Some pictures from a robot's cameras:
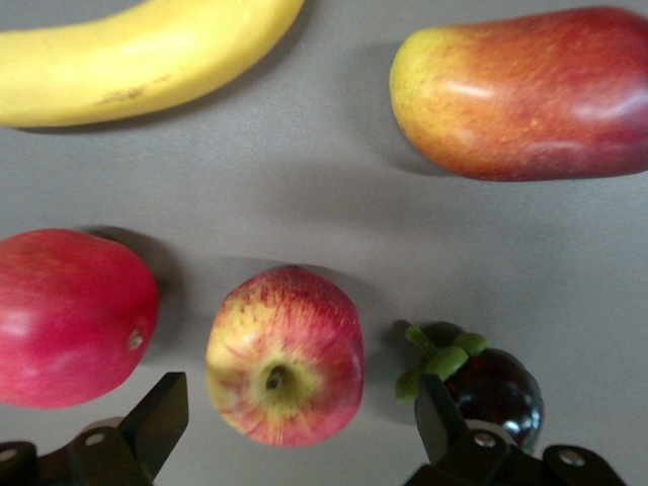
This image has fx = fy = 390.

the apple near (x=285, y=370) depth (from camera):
155 mm.
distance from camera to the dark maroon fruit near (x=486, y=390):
174 mm.
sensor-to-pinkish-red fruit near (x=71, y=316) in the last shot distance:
145 mm.
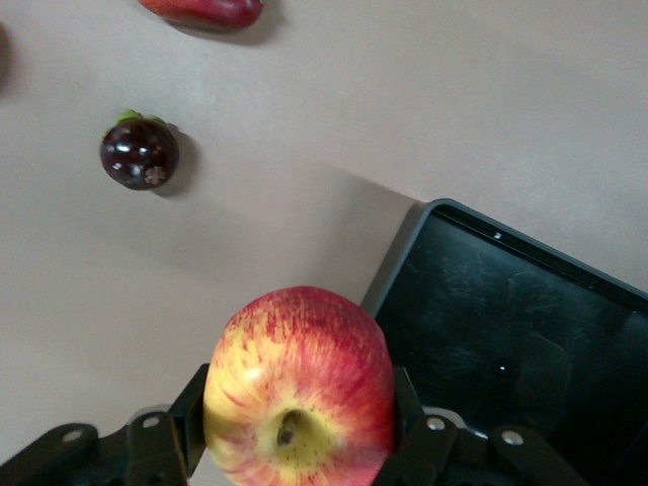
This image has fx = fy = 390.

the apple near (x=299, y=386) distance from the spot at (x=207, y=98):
302 mm.
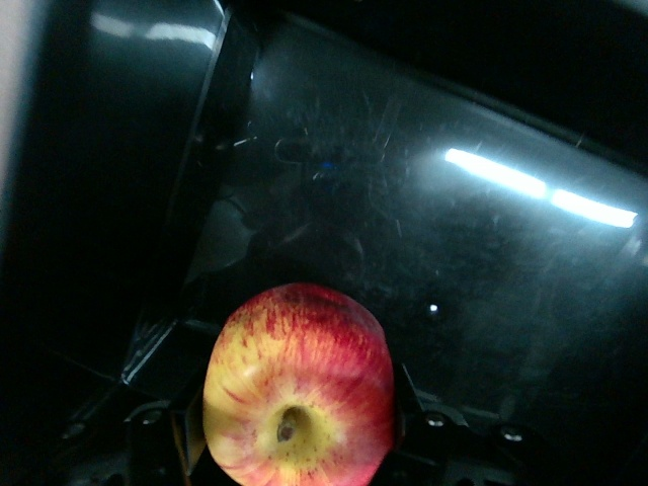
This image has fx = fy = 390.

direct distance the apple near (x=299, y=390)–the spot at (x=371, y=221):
105 mm.
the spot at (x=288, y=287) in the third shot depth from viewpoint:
144 mm.
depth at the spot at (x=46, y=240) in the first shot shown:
160 mm.
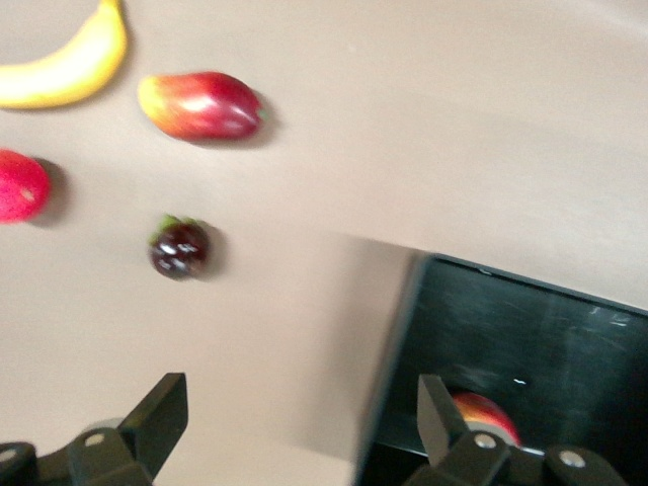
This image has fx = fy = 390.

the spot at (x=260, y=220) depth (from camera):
422 mm.
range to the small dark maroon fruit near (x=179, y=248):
380 mm.
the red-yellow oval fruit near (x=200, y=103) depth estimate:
354 mm.
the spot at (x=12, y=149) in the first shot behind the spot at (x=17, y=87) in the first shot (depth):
39 mm.
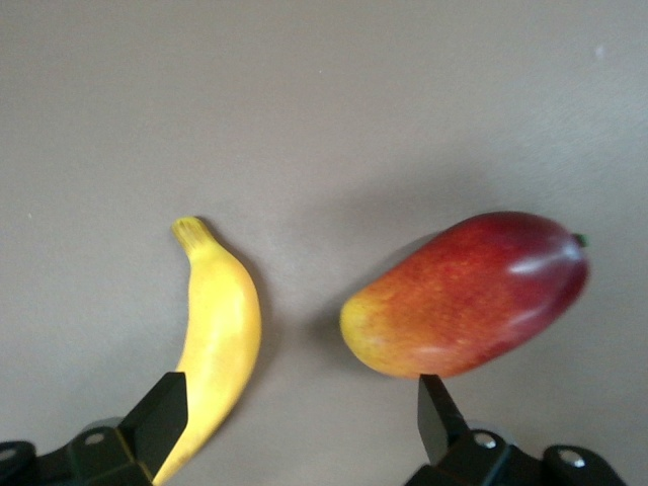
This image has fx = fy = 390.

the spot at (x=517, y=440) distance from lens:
225 mm.
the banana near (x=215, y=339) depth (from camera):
202 mm.
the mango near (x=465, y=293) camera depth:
171 mm.
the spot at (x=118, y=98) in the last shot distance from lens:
239 mm.
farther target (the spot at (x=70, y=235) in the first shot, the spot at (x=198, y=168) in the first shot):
The spot at (x=198, y=168) in the first shot.
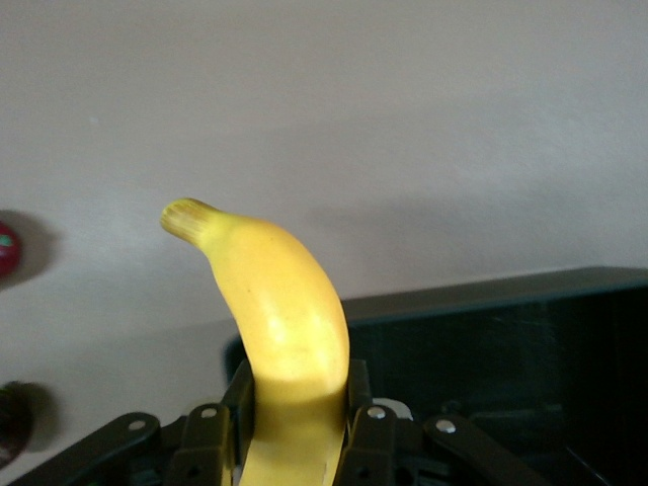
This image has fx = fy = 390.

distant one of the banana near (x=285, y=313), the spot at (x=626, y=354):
The spot at (x=626, y=354).
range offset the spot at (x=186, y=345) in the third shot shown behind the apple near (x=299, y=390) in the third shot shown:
103 mm.
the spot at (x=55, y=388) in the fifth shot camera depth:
241 mm.
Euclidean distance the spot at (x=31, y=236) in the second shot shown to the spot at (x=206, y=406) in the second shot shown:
363 mm.
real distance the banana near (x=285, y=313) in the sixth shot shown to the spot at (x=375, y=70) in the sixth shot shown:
255 mm.
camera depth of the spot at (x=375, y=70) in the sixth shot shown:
322 mm.
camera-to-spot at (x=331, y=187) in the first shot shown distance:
198 mm.
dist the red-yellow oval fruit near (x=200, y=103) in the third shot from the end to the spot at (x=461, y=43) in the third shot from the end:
258 mm.
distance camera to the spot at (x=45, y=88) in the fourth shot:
388 mm.
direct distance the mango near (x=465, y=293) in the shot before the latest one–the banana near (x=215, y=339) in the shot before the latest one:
126 mm.
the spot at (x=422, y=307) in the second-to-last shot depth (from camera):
176 mm.
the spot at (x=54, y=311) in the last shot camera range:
333 mm.
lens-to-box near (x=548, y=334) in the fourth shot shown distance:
411 mm.
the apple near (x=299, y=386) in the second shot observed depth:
123 mm.
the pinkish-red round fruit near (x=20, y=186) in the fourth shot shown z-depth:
384 mm.
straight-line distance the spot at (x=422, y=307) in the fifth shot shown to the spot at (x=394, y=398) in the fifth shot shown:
81 mm.
